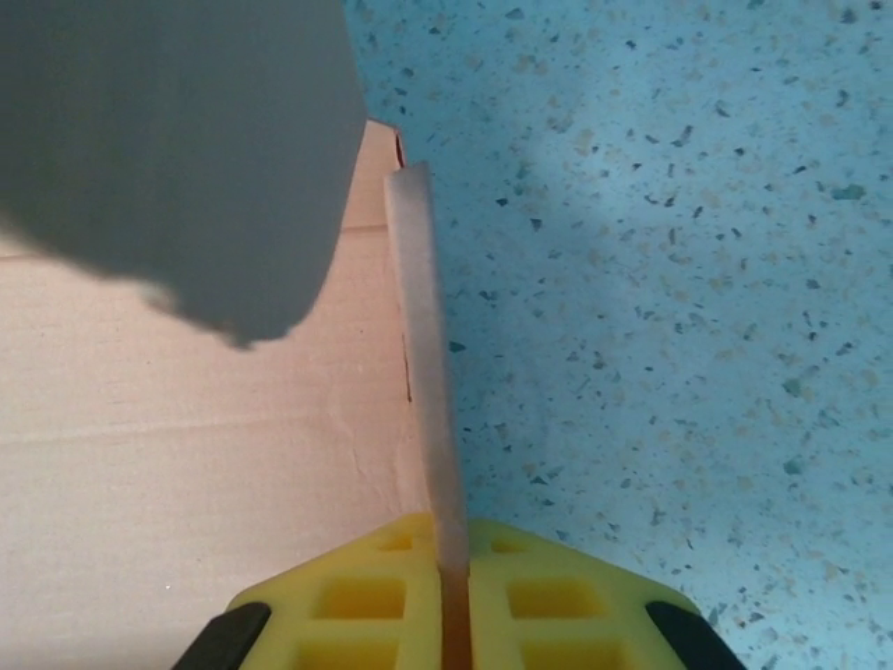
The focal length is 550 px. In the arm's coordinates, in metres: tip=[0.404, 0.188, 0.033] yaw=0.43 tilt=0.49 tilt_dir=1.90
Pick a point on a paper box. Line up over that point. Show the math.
Paper box: pixel (177, 464)
Where the gripper would land: (450, 508)
Offset right in the image ≈ -0.057 m
Offset up in the image ≈ 0.011 m
Image right, in the arm's axes = (cos(yaw), sin(yaw)) = (cos(0.43), sin(0.43)) = (0.909, 0.417)
Image up, in the arm's axes = (-sin(yaw), cos(yaw)) = (-0.417, 0.909)
Move = offset right × image right + offset up × image up = -0.057 × (0.909, 0.417) + 0.011 × (-0.417, 0.909) = (-0.056, -0.014) m
Target = tip + move = (0.404, 0.188) + (-0.056, -0.014) = (0.348, 0.174) m
Length of the move = √((-0.056)² + (-0.014)²) = 0.058 m
Already lined up (within 0.02 m)? 0.058 ≥ 0.02, so no
